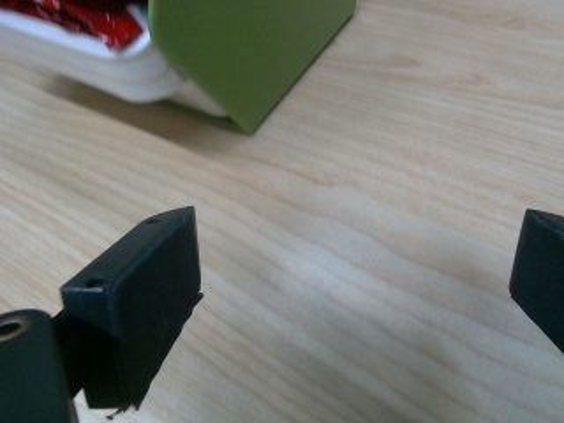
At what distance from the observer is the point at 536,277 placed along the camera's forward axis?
8.0cm

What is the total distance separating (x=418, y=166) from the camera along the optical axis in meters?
0.16

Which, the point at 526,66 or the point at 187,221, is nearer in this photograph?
the point at 187,221

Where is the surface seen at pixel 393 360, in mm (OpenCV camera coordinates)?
(35, 47, 118)

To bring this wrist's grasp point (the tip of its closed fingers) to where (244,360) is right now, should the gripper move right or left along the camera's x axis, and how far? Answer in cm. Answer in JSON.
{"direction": "left", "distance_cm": 3.1}

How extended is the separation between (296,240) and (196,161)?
65mm

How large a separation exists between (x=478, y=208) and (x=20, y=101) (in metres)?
0.24

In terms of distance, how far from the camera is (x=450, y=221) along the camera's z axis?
0.470ft

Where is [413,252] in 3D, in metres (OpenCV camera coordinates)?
(0.049, 0.015, 0.138)

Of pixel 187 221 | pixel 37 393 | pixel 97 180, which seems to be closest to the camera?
pixel 37 393

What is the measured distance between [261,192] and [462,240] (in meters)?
0.08

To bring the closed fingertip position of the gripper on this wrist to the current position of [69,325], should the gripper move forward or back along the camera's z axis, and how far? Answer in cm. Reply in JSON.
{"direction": "back", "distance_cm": 4.6}

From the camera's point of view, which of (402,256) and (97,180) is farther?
(97,180)

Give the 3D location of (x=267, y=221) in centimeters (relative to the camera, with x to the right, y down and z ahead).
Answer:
(-0.6, 0.4, 15.6)

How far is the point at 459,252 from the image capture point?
0.444ft

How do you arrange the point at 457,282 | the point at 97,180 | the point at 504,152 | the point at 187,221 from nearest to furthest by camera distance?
the point at 187,221 < the point at 457,282 < the point at 504,152 < the point at 97,180

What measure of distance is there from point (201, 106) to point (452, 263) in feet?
0.38

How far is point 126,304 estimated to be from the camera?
0.217 ft

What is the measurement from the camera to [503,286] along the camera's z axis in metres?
0.13

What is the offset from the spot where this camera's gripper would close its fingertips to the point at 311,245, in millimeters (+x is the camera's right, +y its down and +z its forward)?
(-8, 7, 35)

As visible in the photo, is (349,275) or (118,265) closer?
(118,265)

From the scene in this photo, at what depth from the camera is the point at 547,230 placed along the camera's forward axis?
0.252ft

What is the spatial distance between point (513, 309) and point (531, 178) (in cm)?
6.0

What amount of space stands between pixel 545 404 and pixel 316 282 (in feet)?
0.26

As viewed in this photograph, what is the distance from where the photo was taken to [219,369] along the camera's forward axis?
0.411 ft

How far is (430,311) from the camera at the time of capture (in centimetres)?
12.5

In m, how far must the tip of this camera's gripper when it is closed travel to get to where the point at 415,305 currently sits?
0.04
